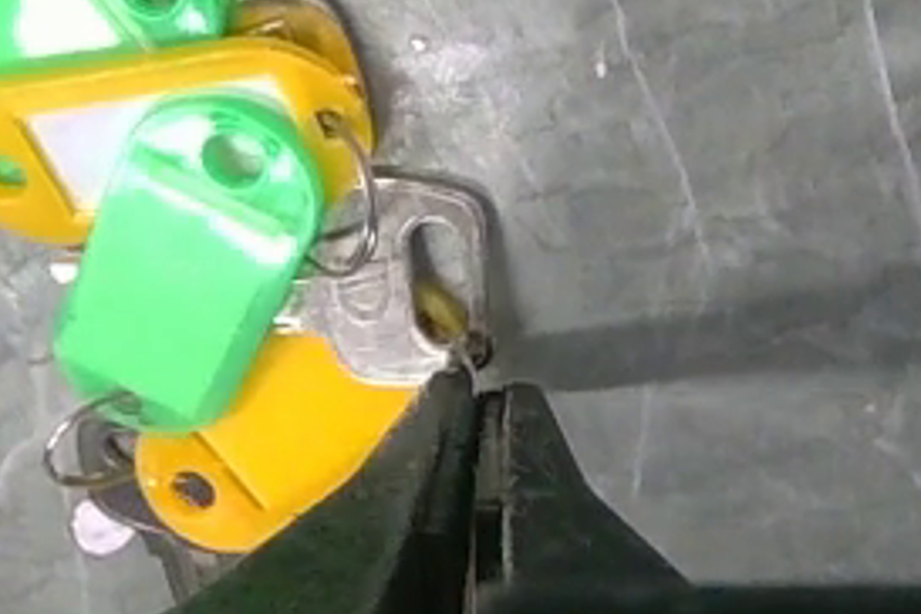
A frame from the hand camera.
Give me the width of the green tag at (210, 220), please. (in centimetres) I'd put it at 2.2 centimetres.
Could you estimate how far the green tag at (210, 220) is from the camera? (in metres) The depth is 0.143 metres.
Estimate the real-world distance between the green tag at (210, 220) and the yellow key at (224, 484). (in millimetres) Roughly 40 millimetres.
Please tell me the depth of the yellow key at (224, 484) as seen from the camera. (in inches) 6.5 inches or so.
